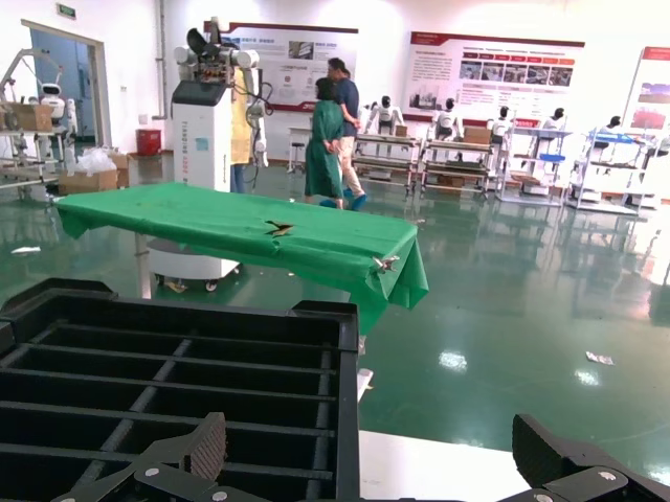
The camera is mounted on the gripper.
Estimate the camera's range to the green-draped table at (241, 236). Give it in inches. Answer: 32.6 in
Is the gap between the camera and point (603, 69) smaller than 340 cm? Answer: no
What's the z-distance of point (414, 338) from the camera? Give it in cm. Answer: 220.5 cm
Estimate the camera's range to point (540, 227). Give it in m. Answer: 4.694 m
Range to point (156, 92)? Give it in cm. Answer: 675.0 cm
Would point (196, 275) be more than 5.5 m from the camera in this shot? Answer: no
